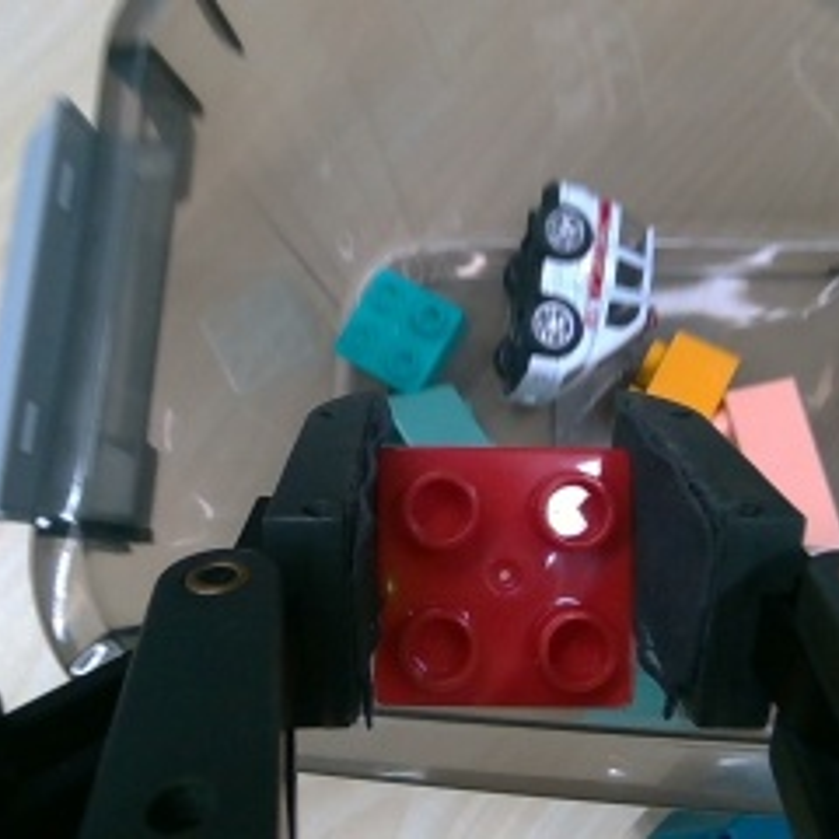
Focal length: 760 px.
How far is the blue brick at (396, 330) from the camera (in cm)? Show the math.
Actual size ~ 3.1 cm
Endpoints: (358, 309), (447, 359)
Size in the image = sqrt((447 - 358)**2 + (359 - 309)**2) = 102 px
Distance from the camera = focal length * actual size / size in the image = 760 * 3.1 / 102 = 23.1 cm
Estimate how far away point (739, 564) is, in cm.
7.5
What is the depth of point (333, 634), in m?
0.08
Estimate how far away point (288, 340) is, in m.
0.22
